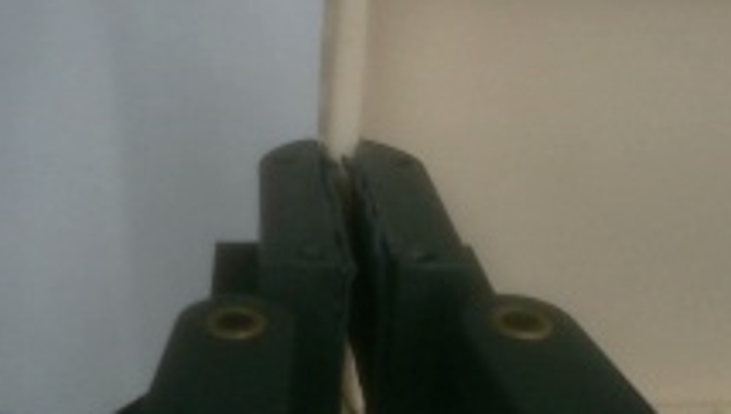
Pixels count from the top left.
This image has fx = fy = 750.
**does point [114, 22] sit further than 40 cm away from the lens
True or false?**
False.

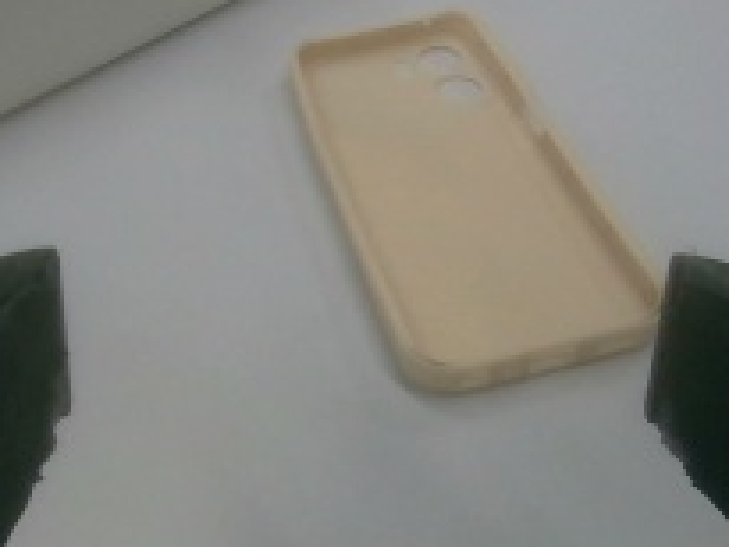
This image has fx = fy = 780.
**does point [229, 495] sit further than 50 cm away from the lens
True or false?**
False.

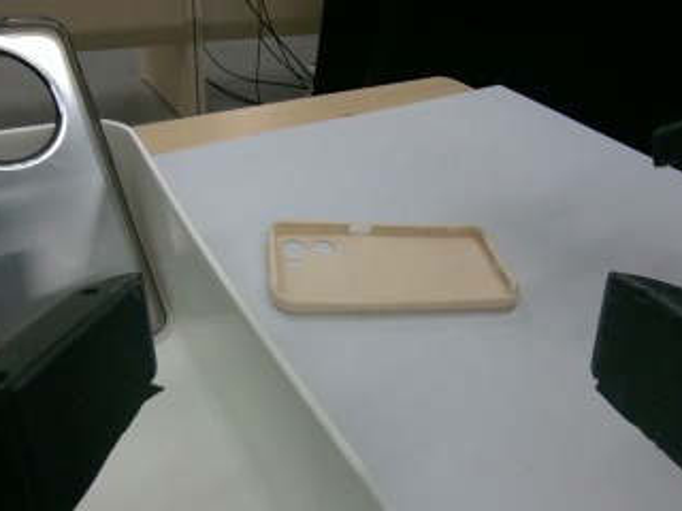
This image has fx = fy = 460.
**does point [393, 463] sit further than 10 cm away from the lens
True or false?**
True.

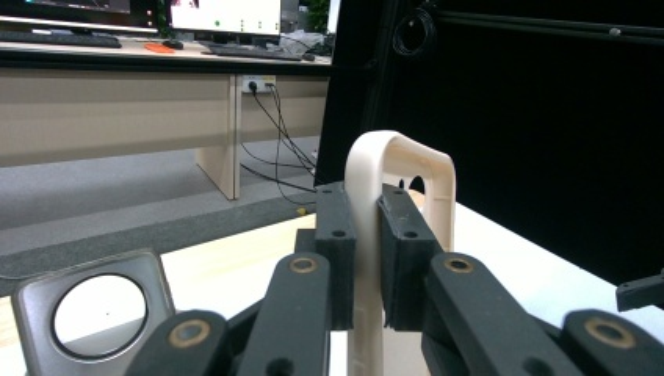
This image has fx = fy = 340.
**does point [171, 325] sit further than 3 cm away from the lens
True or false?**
True.

